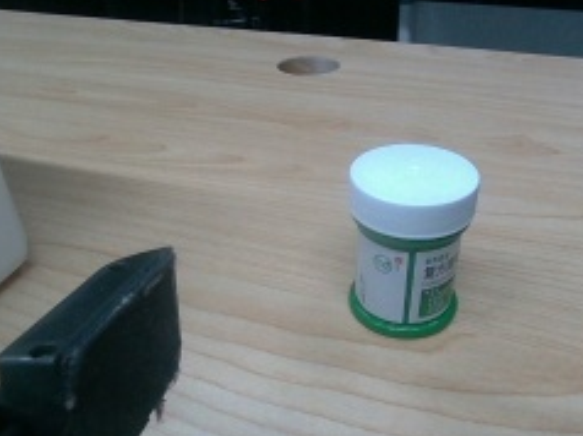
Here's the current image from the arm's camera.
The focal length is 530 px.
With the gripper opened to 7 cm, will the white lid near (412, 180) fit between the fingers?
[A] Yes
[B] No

[A] Yes

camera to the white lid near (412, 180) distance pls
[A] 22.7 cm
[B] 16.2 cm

[B] 16.2 cm

